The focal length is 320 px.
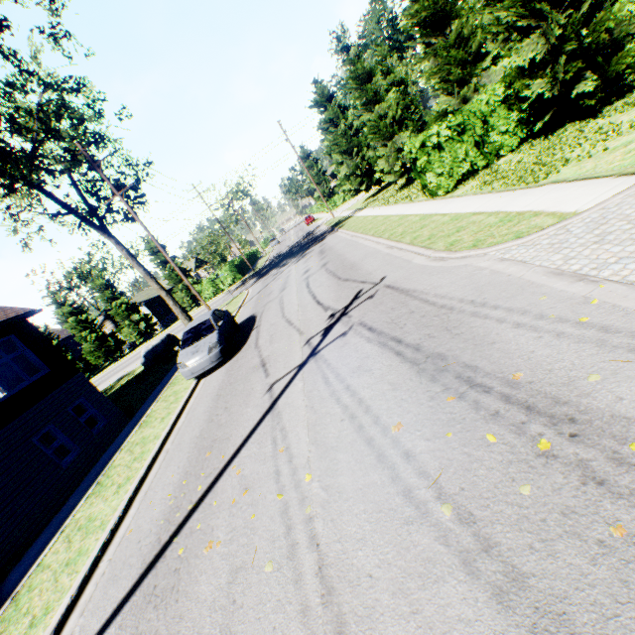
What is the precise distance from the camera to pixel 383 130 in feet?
75.1

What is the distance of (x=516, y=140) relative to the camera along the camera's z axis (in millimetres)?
13672

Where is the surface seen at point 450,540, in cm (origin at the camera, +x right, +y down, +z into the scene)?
(116, 193, 275)

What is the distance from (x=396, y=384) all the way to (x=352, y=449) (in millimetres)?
1250

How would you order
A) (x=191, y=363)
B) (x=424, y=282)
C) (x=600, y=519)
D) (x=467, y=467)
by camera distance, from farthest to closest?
(x=191, y=363) > (x=424, y=282) > (x=467, y=467) > (x=600, y=519)

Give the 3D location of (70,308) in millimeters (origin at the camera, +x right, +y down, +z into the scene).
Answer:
(-31499, -1204, 40562)

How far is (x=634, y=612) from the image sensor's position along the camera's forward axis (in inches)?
74.4

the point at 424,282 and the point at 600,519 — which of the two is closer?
the point at 600,519

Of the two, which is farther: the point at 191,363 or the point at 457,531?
the point at 191,363

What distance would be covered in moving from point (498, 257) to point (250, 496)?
643cm

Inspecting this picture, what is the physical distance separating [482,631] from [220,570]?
3038mm

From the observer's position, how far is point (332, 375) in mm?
6355

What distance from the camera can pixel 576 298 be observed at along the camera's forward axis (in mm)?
4320

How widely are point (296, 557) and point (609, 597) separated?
2.68m

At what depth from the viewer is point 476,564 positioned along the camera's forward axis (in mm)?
2512

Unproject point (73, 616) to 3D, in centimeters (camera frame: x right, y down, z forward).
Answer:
(-364, 446, 474)

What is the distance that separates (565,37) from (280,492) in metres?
15.7

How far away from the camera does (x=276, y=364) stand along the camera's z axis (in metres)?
8.68

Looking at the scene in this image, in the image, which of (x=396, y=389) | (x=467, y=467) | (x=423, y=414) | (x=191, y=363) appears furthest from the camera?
(x=191, y=363)

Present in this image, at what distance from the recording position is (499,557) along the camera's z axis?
2.47 meters

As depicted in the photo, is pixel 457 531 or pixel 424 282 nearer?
pixel 457 531

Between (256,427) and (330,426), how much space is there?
6.66 feet

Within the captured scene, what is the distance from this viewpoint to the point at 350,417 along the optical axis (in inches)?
194
